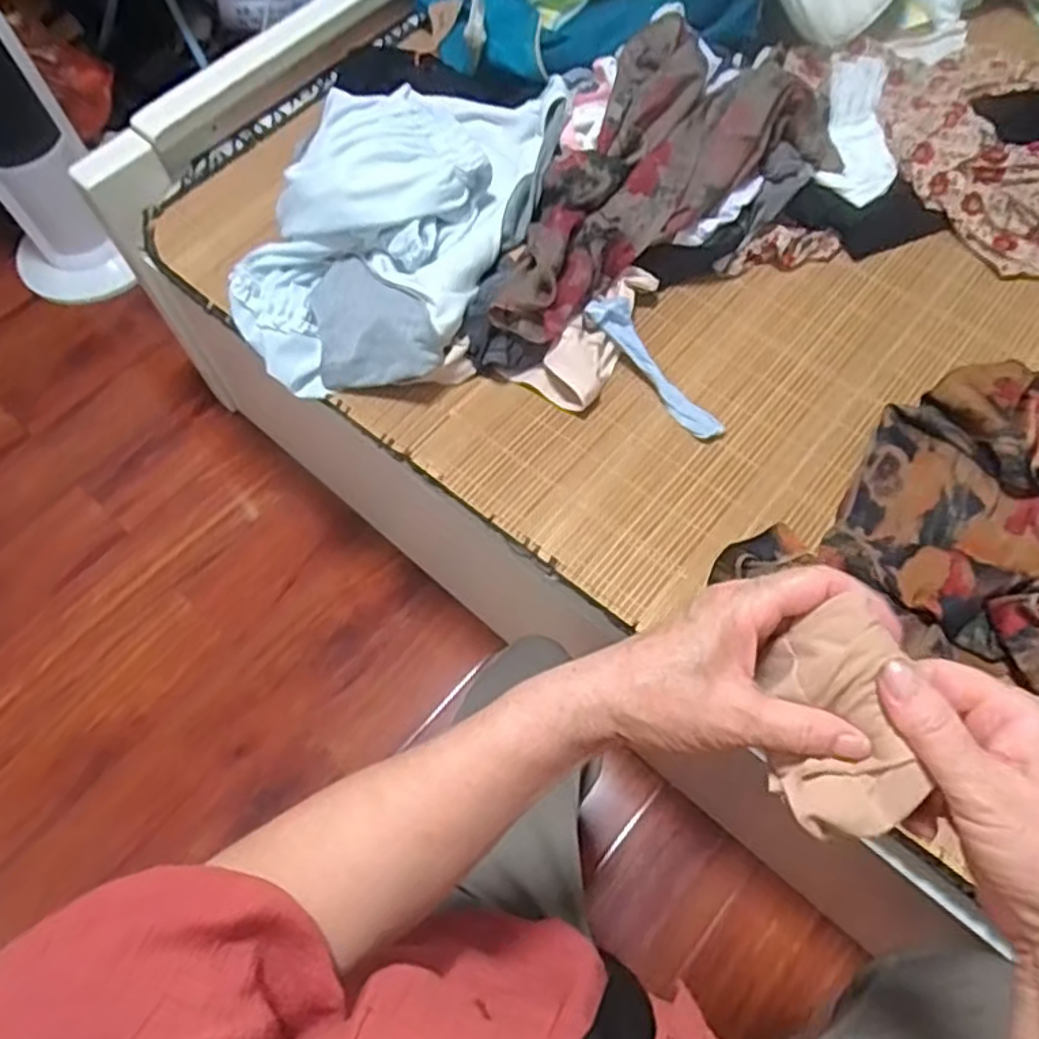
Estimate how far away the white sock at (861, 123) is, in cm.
93.4
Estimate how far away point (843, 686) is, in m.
0.31
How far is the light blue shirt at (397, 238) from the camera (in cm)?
84.4
